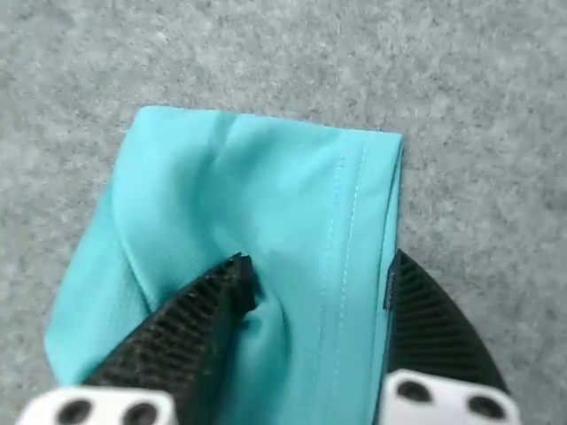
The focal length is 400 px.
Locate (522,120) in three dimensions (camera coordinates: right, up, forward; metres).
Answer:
(0.088, 0.031, 0.146)

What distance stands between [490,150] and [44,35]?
0.612 feet

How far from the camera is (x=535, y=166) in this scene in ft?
0.471

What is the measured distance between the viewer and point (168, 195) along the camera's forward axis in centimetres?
14.1

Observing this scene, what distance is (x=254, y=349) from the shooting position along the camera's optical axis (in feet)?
0.408

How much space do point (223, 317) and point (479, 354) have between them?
6.3 cm

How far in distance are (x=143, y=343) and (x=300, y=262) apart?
2.31 inches

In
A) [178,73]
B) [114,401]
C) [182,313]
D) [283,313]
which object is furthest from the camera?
[178,73]

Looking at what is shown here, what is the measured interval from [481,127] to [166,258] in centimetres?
12.1

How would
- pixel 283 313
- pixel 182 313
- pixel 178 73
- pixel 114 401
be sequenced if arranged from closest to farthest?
1. pixel 114 401
2. pixel 182 313
3. pixel 283 313
4. pixel 178 73

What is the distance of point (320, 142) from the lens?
0.479ft

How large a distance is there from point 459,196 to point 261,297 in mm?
80

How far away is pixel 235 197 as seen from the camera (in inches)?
5.46

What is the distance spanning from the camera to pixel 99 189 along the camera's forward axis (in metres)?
0.163

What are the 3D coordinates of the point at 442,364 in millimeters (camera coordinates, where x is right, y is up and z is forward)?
(36, -34, 88)

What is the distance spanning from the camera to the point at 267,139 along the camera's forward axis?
0.467ft

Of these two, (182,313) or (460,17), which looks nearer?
(182,313)

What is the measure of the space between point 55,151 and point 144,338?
0.108 m

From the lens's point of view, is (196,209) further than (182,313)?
Yes

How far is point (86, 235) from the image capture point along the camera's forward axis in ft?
0.514

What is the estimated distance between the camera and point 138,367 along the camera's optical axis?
88mm

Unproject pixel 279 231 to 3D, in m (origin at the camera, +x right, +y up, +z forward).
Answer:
(0.000, -0.009, 0.137)
